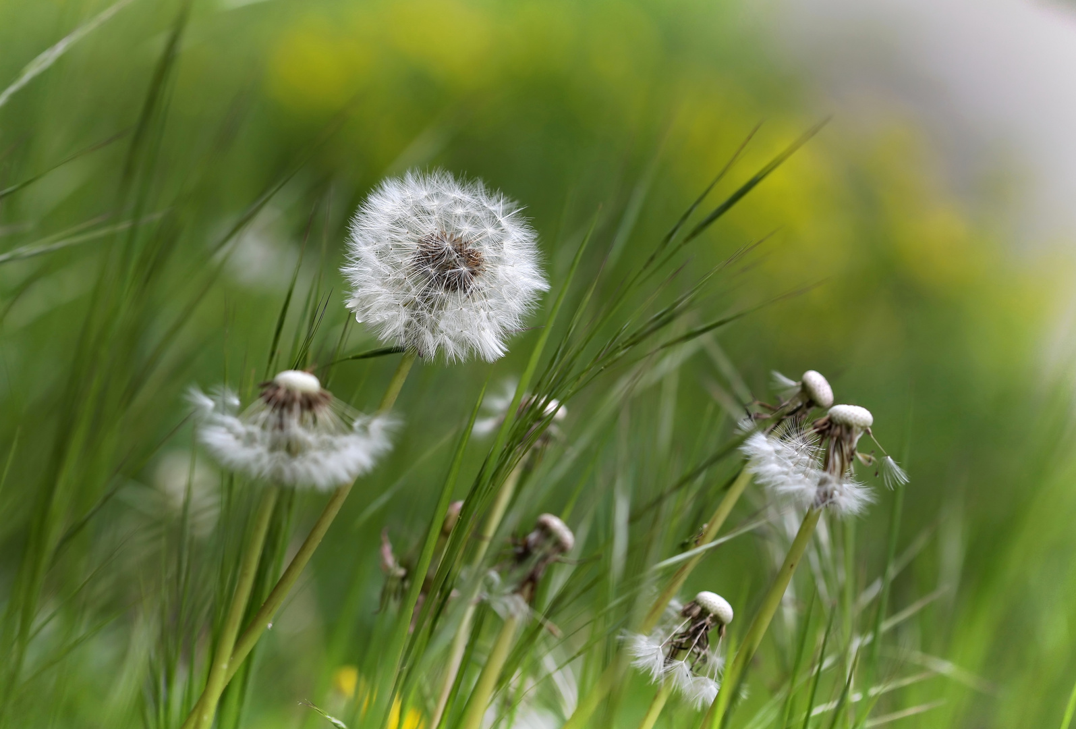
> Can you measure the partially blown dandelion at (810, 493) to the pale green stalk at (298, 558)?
11.4 cm
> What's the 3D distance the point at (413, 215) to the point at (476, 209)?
1.7 cm
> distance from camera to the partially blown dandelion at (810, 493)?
23.7 cm
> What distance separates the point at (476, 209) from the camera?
27.7 cm
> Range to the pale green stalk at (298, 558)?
21.9 cm
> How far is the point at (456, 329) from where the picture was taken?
24.9 cm
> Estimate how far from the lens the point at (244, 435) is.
22.1 cm
